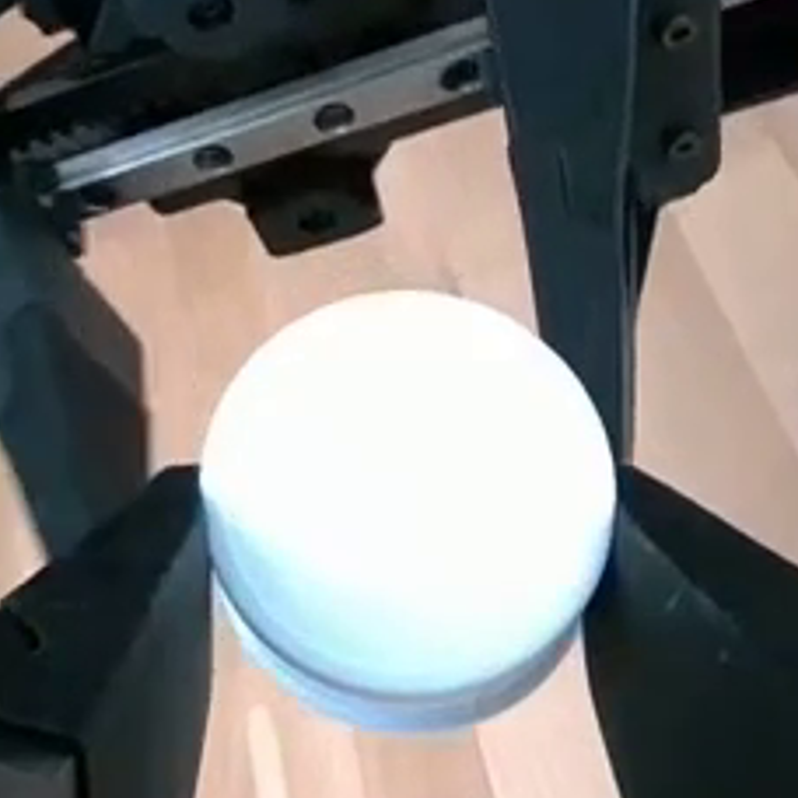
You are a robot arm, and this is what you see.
[request] Tell me if the cap @ (407, 477) is wider than 2 cm. Reply YES or NO.
[reply] YES.
[request] distance from camera to the cap @ (407, 477)? No need to be exact. Tell me briefly.
[reply] The z-distance from the camera to the cap @ (407, 477) is 8 cm.
